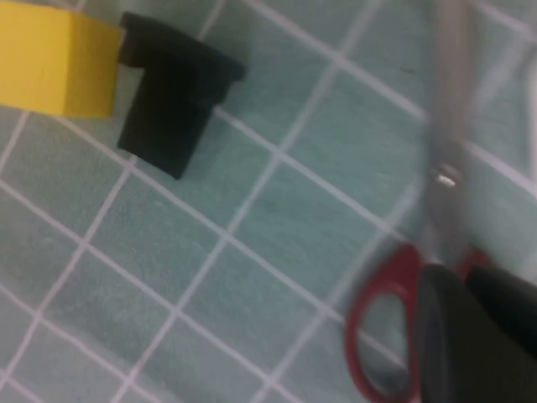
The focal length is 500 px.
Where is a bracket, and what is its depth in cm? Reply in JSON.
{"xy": [172, 100], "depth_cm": 18.5}
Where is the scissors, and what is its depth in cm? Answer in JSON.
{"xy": [381, 323], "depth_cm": 19.9}
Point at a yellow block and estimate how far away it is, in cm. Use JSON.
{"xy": [50, 67], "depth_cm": 16.2}
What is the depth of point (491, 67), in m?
0.176
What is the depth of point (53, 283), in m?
0.223
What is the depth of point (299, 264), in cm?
20.0
